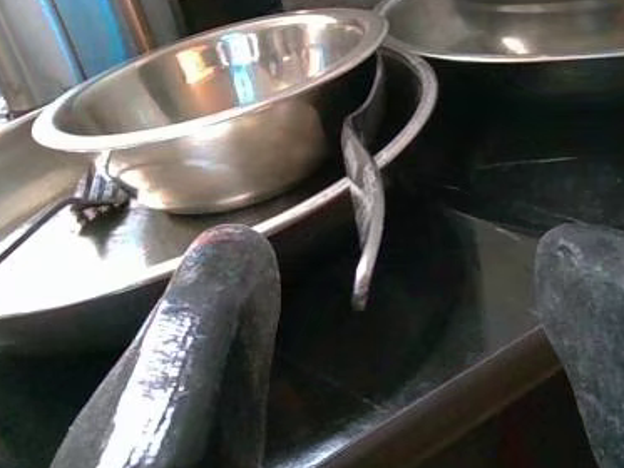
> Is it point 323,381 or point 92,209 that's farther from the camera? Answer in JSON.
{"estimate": "point 92,209"}
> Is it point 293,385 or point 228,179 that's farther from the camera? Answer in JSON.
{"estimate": "point 228,179"}
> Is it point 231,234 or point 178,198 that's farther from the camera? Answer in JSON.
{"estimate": "point 178,198"}
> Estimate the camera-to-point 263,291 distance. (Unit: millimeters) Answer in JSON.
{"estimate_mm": 87}
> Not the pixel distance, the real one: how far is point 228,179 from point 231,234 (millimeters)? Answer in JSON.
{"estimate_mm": 119}
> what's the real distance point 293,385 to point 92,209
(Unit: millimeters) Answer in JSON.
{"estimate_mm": 138}
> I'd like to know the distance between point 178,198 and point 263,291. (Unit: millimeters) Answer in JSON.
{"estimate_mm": 139}
